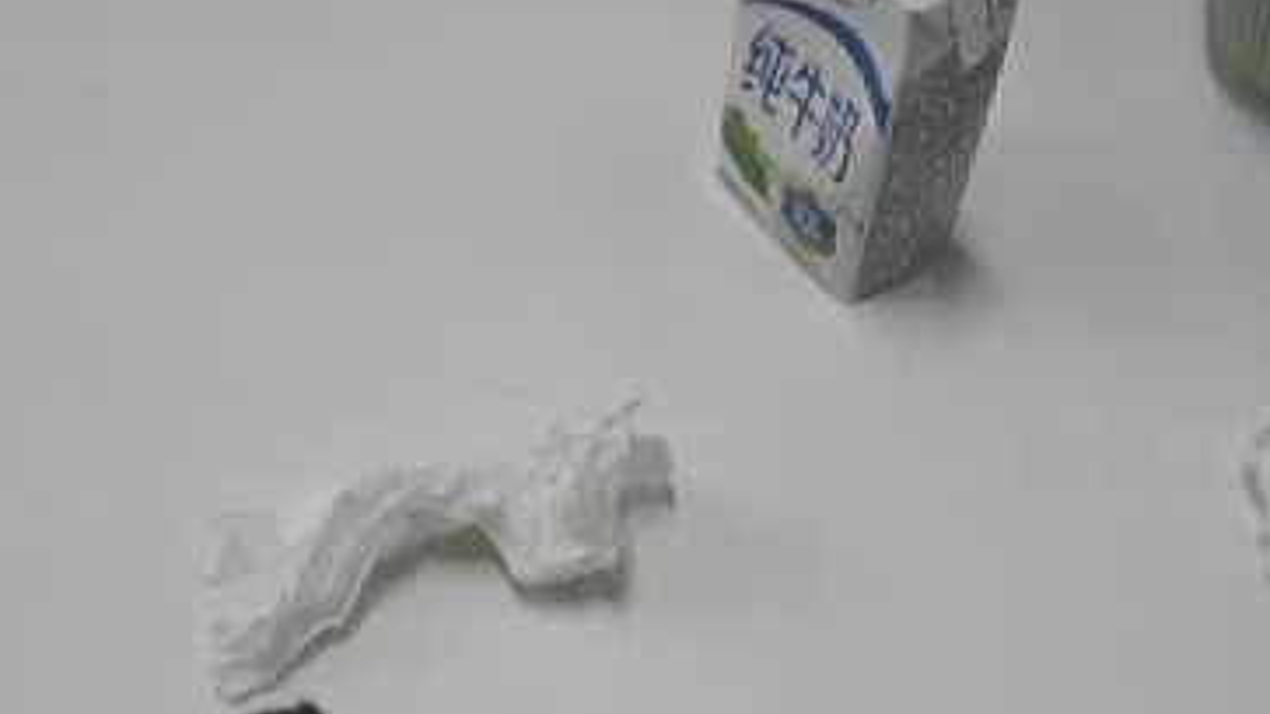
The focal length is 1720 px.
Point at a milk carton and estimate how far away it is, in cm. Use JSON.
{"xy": [858, 68], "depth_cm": 41.2}
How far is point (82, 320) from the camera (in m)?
0.433
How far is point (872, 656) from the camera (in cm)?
39.2
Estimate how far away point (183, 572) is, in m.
0.388
